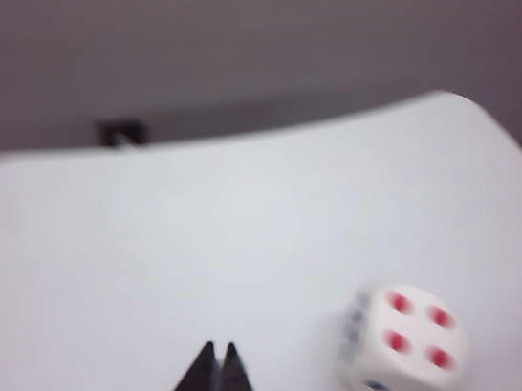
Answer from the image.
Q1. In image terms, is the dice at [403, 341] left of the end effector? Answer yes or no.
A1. no

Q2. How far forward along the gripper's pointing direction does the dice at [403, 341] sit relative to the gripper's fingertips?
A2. 16.8 cm

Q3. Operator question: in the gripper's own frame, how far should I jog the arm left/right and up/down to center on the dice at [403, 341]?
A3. 11.6 cm right and 18.5 cm down

